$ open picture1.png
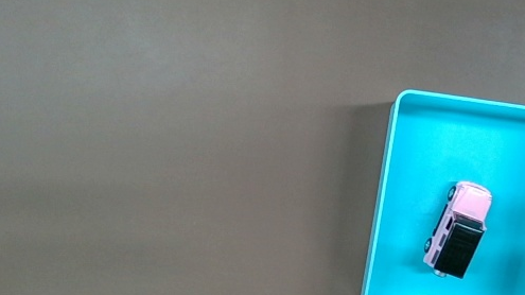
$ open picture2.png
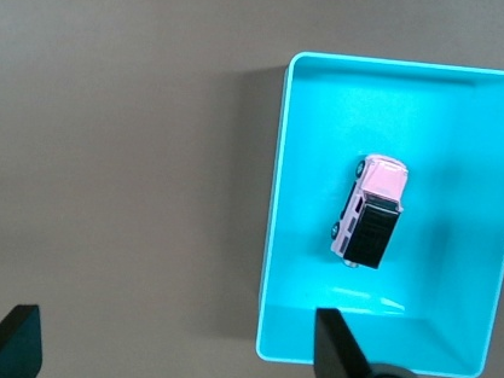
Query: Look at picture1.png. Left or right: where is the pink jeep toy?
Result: Right
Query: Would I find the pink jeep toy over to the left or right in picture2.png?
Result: Right
